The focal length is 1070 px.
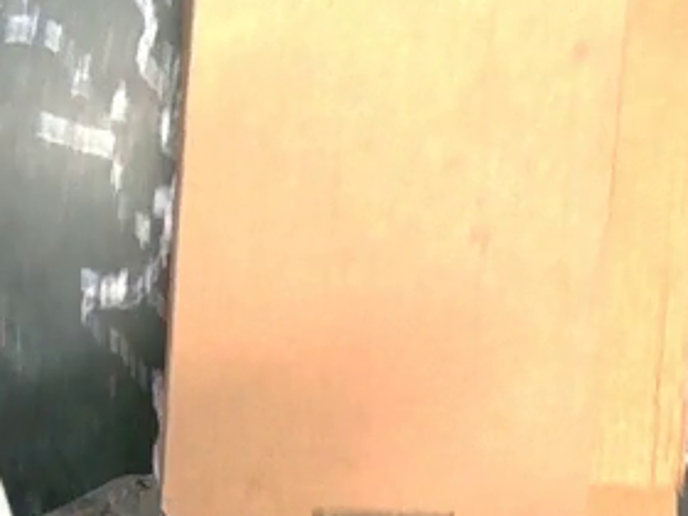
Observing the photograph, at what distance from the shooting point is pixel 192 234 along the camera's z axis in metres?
0.21

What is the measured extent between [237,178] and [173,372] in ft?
0.13

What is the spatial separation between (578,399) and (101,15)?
141 mm

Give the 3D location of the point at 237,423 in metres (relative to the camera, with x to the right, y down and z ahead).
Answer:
(-0.021, 0.033, 0.215)

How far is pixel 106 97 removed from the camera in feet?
0.86

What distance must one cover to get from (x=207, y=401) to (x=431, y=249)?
55 mm

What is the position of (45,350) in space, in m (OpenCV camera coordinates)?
(-0.069, 0.022, 0.258)

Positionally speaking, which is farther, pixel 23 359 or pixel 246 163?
pixel 23 359

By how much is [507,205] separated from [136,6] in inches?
3.99

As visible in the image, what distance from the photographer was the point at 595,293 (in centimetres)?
23.2

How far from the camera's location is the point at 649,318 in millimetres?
288

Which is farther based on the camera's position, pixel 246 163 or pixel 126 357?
pixel 126 357

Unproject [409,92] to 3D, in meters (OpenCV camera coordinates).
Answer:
(0.014, -0.034, 0.224)

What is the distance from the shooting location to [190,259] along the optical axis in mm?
215

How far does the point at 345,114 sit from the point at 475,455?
7.6 cm

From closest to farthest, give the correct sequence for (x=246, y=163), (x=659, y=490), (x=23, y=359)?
(x=246, y=163) < (x=23, y=359) < (x=659, y=490)

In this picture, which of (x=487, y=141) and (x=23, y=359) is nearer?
(x=487, y=141)

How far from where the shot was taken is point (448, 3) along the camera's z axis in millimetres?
226

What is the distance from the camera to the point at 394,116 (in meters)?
0.22

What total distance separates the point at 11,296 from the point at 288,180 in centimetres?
7.9

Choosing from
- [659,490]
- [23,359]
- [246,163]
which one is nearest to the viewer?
[246,163]

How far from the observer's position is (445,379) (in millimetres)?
224

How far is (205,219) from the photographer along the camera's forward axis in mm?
215
